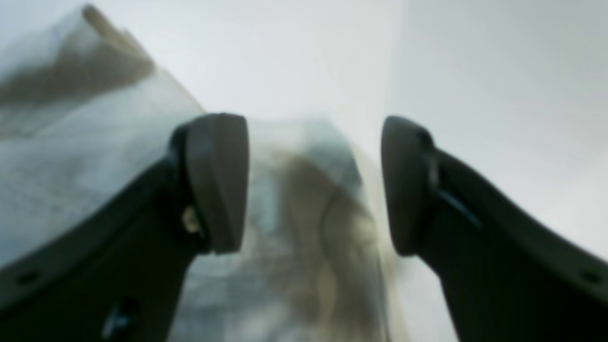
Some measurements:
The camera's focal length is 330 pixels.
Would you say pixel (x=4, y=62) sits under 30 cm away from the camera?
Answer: yes
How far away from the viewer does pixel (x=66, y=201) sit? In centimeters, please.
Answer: Around 13.9 cm.
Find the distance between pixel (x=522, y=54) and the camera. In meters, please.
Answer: 0.140 m or so.
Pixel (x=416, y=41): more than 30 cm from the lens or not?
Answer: no
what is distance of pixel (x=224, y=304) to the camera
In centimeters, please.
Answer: 13.3 cm.
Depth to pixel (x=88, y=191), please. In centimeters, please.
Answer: Close to 13.9 cm.
